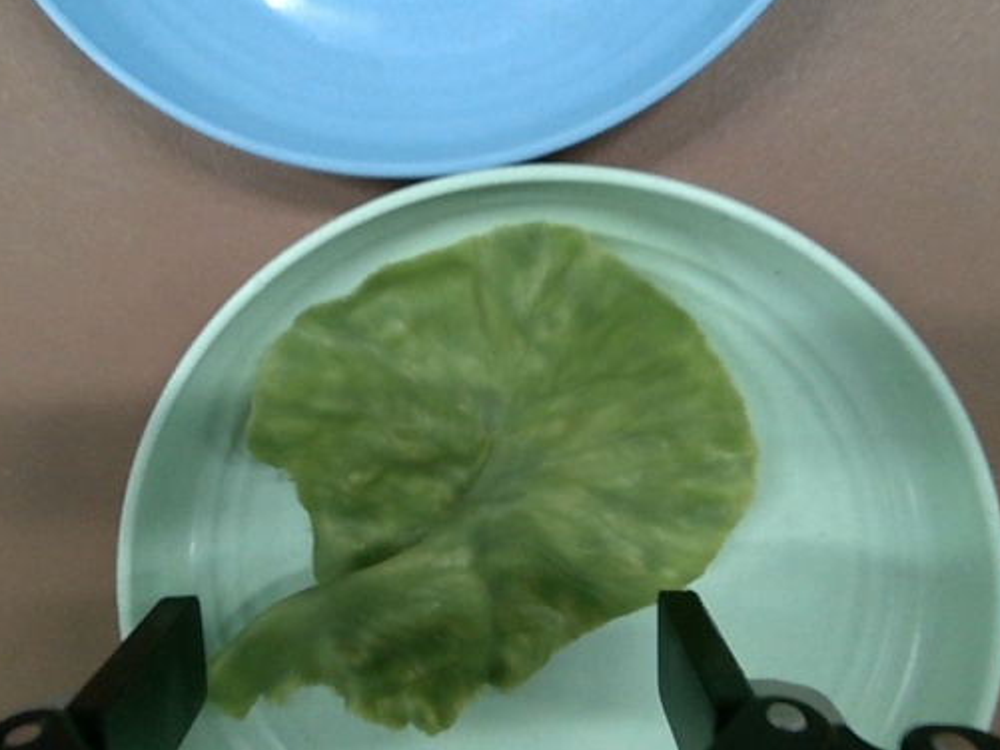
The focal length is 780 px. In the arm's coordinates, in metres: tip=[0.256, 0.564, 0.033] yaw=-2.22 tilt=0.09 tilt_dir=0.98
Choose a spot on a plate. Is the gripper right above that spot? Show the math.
Plate: at (388, 8)
Going straight down, the gripper lands at: (444, 566)
Error right in the image ≈ -0.013 m
Error up in the image ≈ 0.131 m
Image right, in the arm's axes = (cos(yaw), sin(yaw)) = (cos(-2.22), sin(-2.22)) = (-0.605, -0.797)
Image up, in the arm's axes = (-sin(yaw), cos(yaw)) = (0.797, -0.605)
Move = error right * image right + error up * image up = -0.013 * (-0.605, -0.797) + 0.131 * (0.797, -0.605) = (0.112, -0.069) m
Goal = tip + move = (0.256, 0.564) + (0.112, -0.069) = (0.368, 0.495) m
Length of the move = sqrt(0.112^2 + (-0.069)^2) = 0.132 m
Lined up (within 0.02 m)? 0.132 >= 0.02, so no
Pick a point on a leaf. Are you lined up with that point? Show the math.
Leaf: at (511, 439)
Going straight down, the gripper lands at: (444, 566)
Error right in the image ≈ 0.015 m
Error up in the image ≈ 0.029 m
Image right, in the arm's axes = (cos(yaw), sin(yaw)) = (cos(-2.22), sin(-2.22)) = (-0.605, -0.797)
Image up, in the arm's axes = (-sin(yaw), cos(yaw)) = (0.797, -0.605)
Move = error right * image right + error up * image up = 0.015 * (-0.605, -0.797) + 0.029 * (0.797, -0.605) = (0.014, -0.030) m
Goal = tip + move = (0.256, 0.564) + (0.014, -0.030) = (0.270, 0.534) m
Length of the move = sqrt(0.014^2 + (-0.030)^2) = 0.033 m
Lined up (within 0.02 m)? 0.033 >= 0.02, so no
